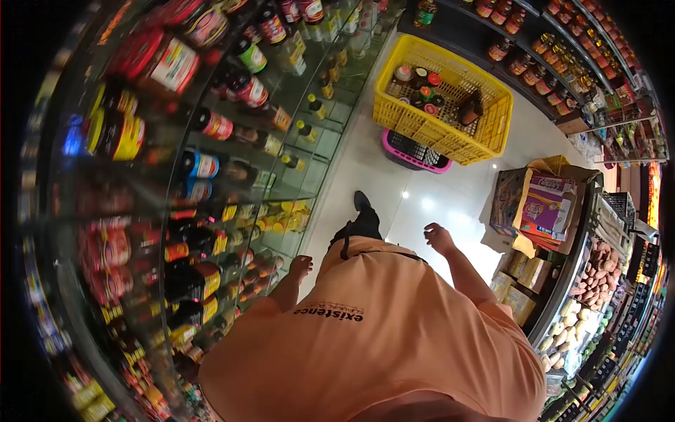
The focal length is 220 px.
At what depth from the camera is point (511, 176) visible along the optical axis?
1.245 metres

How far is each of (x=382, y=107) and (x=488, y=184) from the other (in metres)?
1.225

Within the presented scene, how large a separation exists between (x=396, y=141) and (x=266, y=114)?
1.039 metres

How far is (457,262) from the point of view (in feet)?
1.778

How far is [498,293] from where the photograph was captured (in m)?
1.386

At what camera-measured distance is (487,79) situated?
2.111 feet

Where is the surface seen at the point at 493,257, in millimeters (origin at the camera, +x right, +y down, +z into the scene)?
(1244, 355, 1489)

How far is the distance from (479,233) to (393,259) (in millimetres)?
1437

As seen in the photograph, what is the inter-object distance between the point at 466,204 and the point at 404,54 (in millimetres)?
1289

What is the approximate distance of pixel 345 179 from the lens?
1.521 metres

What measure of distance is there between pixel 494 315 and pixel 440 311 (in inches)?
7.54

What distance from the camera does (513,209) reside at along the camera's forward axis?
1169 millimetres

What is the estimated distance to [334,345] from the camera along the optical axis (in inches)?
8.22

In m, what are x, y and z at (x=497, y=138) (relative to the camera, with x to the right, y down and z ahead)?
(0.642, -0.322, 0.703)

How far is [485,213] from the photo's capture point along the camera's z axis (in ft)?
4.737

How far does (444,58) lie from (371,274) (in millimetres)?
959

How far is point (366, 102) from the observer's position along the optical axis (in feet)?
4.877

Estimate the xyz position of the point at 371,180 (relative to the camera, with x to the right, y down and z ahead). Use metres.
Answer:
(0.184, -0.240, 1.504)
